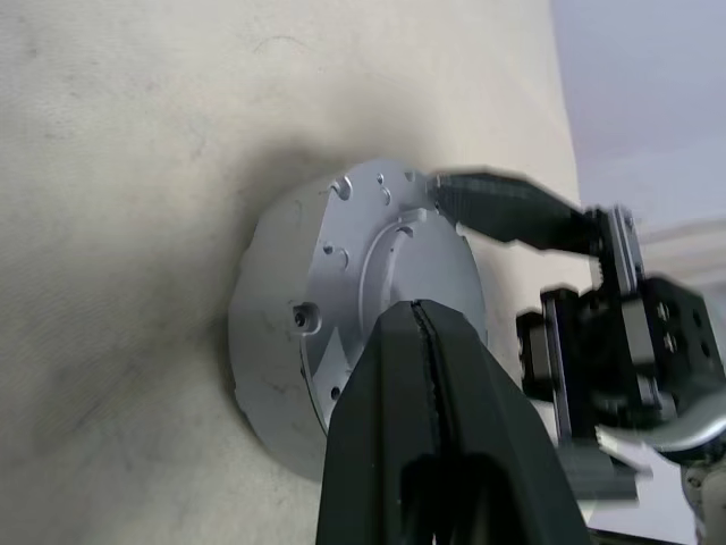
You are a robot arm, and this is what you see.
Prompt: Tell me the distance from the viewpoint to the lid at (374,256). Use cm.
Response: About 12 centimeters.

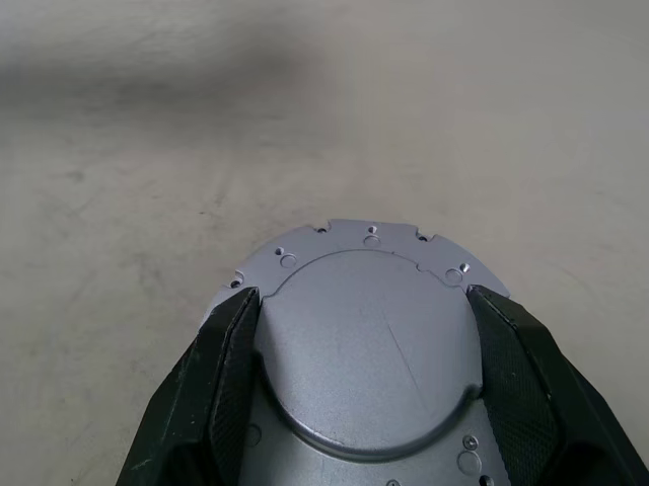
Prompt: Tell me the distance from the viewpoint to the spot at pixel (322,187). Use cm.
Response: About 15 centimeters.

